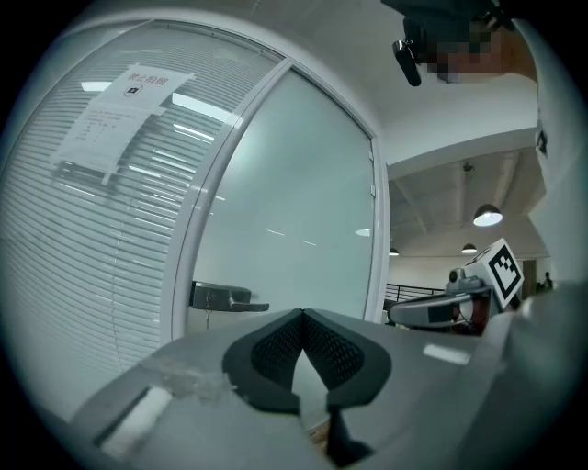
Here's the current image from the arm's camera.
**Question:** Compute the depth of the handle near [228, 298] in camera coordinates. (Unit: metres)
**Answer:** 0.345m

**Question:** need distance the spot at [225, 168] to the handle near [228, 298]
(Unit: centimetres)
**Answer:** 37.5cm

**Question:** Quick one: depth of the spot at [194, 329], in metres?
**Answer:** 0.291m

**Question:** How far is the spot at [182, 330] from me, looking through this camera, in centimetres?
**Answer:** 25.3cm

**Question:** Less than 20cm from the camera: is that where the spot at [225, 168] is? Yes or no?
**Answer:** no

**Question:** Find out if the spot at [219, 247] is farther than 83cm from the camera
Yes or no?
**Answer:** no

